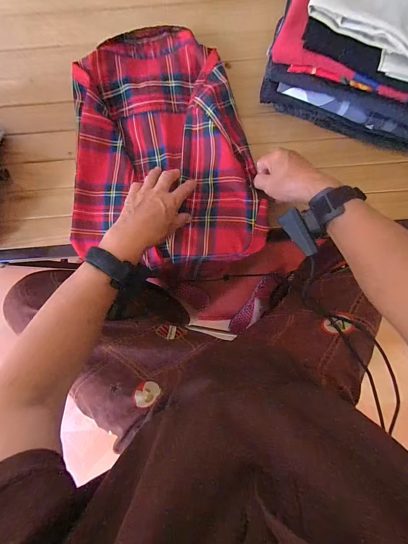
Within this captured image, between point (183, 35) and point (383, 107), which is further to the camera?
point (183, 35)

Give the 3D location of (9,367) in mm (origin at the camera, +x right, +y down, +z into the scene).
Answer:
(-185, 91, 235)

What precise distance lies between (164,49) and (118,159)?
0.198 m

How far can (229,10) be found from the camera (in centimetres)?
42.4

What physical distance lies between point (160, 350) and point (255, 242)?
244 millimetres

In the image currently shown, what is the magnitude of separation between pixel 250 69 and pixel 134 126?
22.5 cm

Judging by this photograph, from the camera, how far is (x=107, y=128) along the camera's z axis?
403mm

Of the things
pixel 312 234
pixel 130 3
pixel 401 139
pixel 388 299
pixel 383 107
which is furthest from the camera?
pixel 130 3

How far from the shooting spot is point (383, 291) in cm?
24.2

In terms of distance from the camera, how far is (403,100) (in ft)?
1.127

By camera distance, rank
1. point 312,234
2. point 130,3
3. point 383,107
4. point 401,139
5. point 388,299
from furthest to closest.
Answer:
point 130,3, point 401,139, point 383,107, point 312,234, point 388,299

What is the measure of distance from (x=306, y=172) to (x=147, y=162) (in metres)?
0.261

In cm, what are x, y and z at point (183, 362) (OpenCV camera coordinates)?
(-3.4, 15.0, 40.9)

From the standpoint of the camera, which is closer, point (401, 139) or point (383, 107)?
point (383, 107)

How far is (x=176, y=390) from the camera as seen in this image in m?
0.387

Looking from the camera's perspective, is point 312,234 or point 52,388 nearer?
point 52,388

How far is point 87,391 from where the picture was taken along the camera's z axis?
38.8cm

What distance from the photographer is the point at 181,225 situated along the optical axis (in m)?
0.401

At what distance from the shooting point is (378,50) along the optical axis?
12.11 inches

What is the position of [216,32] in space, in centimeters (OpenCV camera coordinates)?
(2.1, -41.3, 42.6)

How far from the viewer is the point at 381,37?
0.297 metres

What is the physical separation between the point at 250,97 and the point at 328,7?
0.524 ft

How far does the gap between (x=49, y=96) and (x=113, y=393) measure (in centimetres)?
52.2
